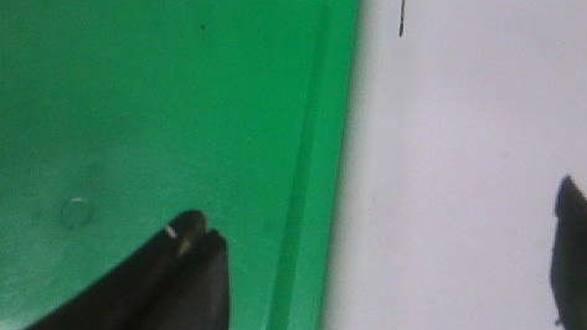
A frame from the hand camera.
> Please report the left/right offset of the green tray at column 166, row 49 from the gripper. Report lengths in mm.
left by 130
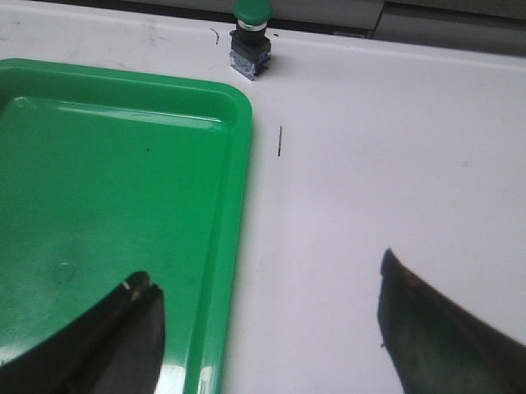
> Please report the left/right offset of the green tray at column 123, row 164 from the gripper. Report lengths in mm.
left by 130
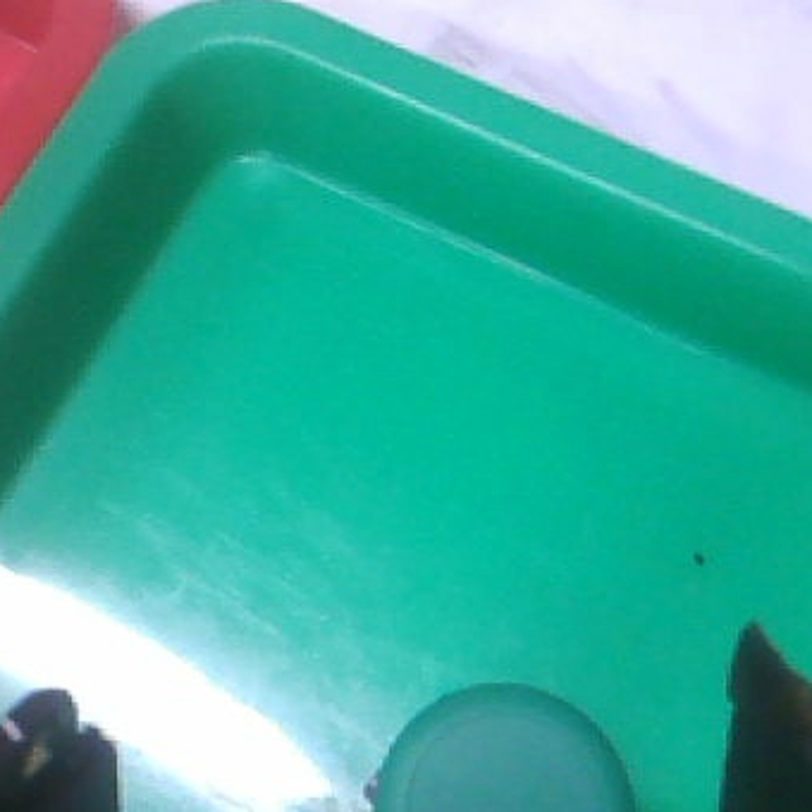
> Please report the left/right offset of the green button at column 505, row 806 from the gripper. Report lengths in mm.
right by 13
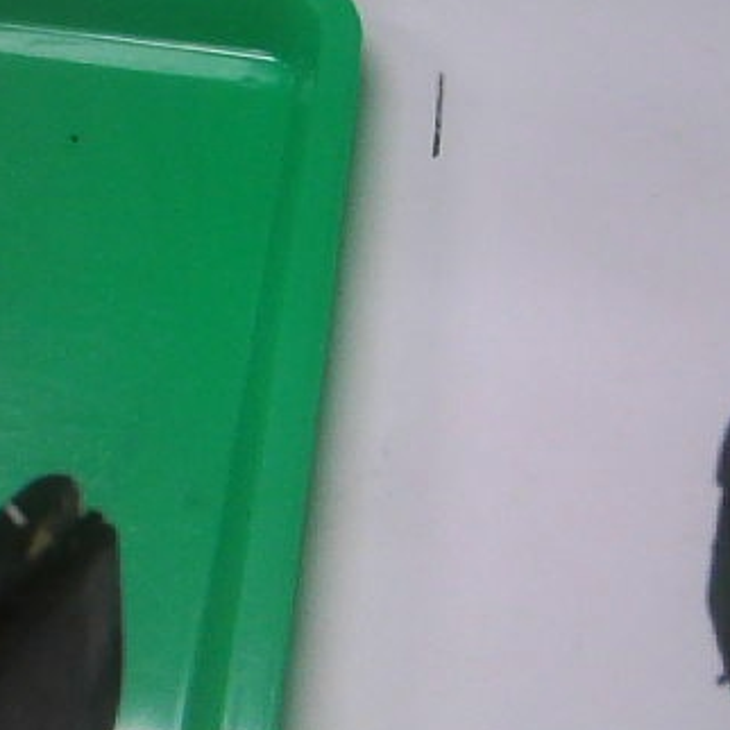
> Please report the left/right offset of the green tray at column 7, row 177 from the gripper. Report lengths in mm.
left by 130
